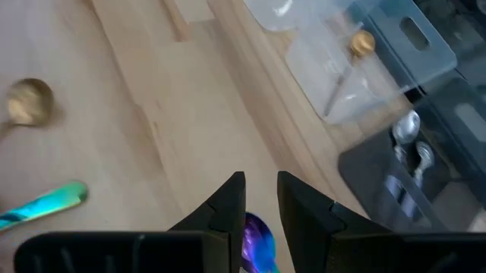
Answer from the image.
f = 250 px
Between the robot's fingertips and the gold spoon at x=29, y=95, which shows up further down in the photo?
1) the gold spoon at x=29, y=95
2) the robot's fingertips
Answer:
2
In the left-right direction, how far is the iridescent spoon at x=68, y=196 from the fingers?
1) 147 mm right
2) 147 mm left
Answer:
2
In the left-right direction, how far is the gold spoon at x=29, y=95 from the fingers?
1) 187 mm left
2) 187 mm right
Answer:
1
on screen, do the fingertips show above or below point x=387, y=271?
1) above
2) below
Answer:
1
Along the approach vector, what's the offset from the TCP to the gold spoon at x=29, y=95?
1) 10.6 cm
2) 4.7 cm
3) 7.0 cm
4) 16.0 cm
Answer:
1
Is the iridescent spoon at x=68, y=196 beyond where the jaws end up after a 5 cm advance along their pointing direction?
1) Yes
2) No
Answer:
1
